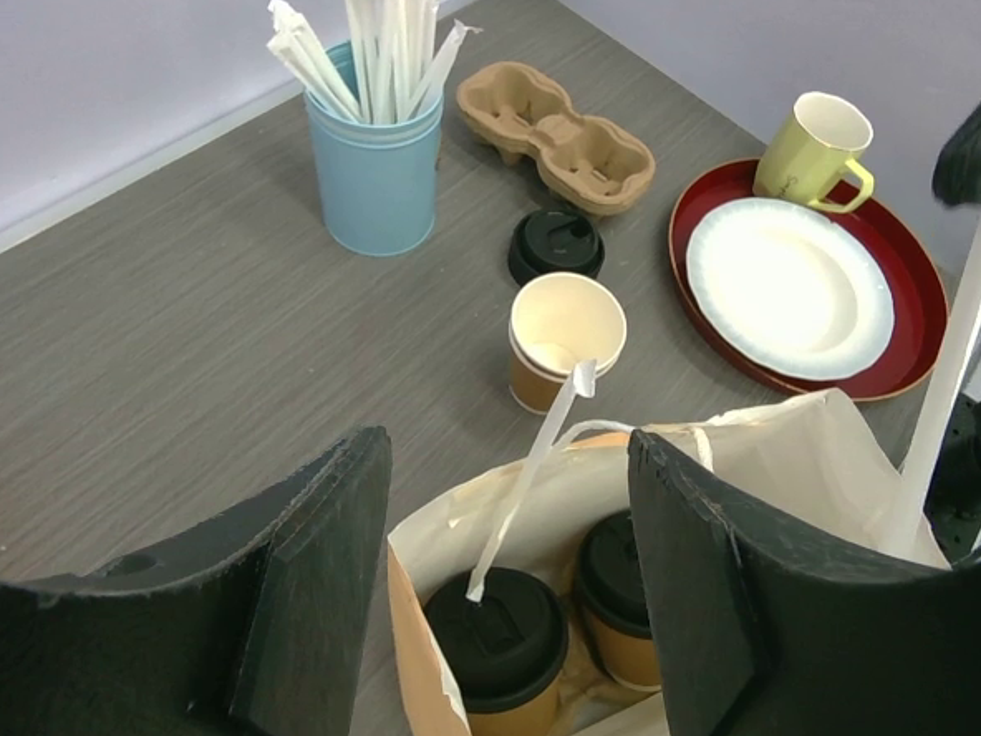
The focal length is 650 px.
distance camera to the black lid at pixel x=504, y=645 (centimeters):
35
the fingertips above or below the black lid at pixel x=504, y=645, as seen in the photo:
above
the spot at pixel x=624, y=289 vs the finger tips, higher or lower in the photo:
higher
